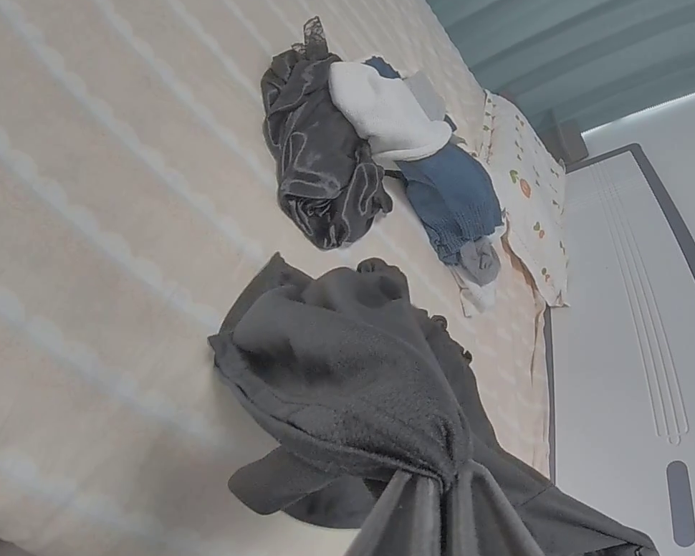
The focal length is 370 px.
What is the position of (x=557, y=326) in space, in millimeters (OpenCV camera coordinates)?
(529, 127, 838)

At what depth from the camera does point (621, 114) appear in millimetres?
1282

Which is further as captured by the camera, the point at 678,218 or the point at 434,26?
the point at 434,26

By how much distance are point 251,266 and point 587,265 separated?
36.82 inches

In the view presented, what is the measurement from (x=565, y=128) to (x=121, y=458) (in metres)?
1.82

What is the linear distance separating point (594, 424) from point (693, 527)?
28.5 centimetres

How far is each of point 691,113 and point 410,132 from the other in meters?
1.45

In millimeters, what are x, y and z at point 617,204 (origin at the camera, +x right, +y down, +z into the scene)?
(834, -238, 950)

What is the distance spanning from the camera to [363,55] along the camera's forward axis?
1.918 ft

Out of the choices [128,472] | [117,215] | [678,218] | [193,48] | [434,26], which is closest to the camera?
[128,472]

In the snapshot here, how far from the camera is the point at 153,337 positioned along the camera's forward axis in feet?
0.83

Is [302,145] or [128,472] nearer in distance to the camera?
[128,472]

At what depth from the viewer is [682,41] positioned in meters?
0.94

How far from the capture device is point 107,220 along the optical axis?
250 millimetres

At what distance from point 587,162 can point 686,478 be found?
3.920 feet

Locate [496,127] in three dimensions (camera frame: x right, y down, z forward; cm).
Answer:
(41.7, -44.4, 97.4)

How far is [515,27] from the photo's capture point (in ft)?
4.03

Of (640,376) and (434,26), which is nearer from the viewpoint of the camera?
(640,376)

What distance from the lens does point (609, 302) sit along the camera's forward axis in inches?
30.31

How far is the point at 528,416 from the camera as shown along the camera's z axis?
66.4 cm

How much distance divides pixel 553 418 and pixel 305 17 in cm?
88.5

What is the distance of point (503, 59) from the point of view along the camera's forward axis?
1351mm

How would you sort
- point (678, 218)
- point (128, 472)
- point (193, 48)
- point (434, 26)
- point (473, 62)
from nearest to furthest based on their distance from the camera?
1. point (128, 472)
2. point (193, 48)
3. point (678, 218)
4. point (434, 26)
5. point (473, 62)
